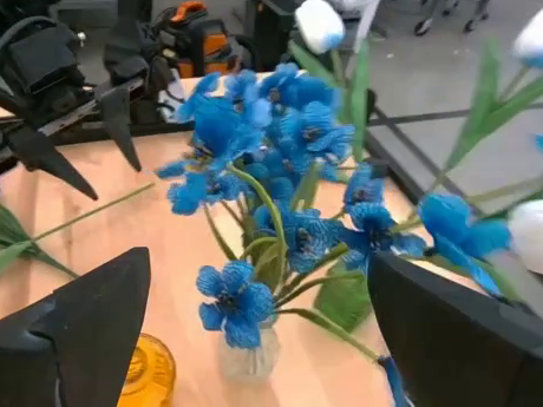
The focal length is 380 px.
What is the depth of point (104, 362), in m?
0.07
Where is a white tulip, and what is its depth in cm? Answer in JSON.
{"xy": [320, 21], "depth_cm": 31.4}
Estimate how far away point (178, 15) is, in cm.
177.7
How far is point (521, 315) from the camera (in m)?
0.07
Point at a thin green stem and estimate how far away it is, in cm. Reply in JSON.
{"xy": [136, 192], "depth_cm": 55.7}
